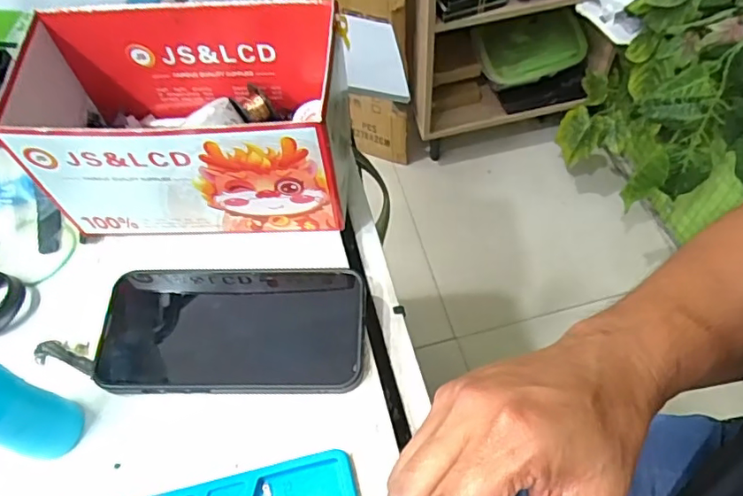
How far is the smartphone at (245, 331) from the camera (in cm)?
31.5
